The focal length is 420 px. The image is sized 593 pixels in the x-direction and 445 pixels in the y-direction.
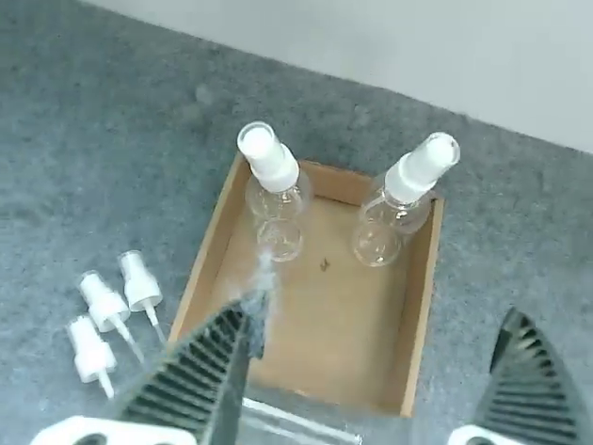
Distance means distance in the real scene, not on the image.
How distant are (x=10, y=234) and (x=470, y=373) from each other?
35.5 cm

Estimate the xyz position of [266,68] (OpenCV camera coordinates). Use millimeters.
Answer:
(-27, -143, 393)

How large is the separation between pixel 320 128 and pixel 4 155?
26.4cm

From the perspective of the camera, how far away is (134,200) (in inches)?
13.47

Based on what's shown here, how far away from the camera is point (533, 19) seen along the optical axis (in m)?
0.277

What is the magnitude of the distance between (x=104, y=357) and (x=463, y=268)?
262 mm

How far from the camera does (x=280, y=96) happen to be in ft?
1.251

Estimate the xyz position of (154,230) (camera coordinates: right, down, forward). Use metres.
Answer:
(-0.110, 0.006, 0.333)

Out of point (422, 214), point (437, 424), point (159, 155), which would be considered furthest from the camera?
point (159, 155)

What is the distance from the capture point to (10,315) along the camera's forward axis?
30.8 cm

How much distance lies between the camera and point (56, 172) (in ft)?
1.151

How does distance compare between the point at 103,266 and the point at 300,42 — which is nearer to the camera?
the point at 103,266

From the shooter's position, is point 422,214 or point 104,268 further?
point 104,268

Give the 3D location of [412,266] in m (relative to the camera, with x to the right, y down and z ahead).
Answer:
(0.086, 0.033, 0.313)

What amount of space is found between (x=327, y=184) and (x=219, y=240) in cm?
9.1

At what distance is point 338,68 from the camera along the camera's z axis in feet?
1.250

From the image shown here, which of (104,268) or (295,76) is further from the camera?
(295,76)

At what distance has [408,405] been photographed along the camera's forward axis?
0.817 ft

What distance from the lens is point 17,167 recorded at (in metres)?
0.352

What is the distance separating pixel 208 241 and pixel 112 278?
89 millimetres

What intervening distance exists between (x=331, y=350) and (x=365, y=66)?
239 mm

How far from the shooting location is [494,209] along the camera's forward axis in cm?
34.2

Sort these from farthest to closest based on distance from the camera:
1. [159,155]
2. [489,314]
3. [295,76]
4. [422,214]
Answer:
1. [295,76]
2. [159,155]
3. [489,314]
4. [422,214]
